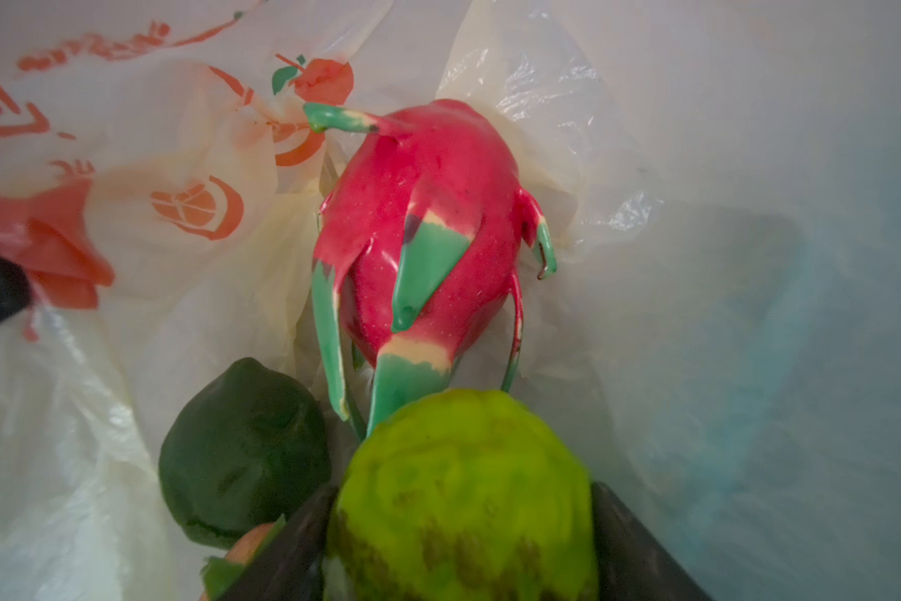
Prompt: Seen by the camera, which item is not farther right, the dark green fruit at (x=245, y=453) or the red dragon fruit at (x=426, y=213)?
Response: the dark green fruit

Prompt: Knock the red dragon fruit at (x=426, y=213) into the dark green fruit at (x=245, y=453): which way does the dark green fruit at (x=245, y=453) go on camera, left or right?
Response: left

Prompt: Calling sorted(objects, key=lambda o: o.y) on pixel coordinates with y pointing down, which is first, the red dragon fruit at (x=426, y=213) or the dark green fruit at (x=245, y=453)?
Response: the red dragon fruit

Prompt: Reading the picture upward from its lower edge, which comes last, the red dragon fruit at (x=426, y=213) or the dark green fruit at (x=245, y=453)?
Response: the red dragon fruit

